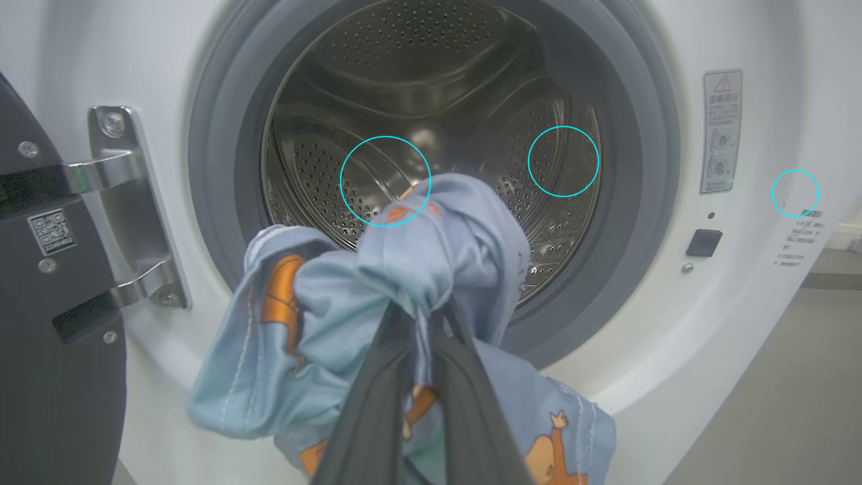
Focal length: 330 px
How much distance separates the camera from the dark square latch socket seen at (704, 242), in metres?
About 0.249 m
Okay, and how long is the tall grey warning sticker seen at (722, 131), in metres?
About 0.081 m
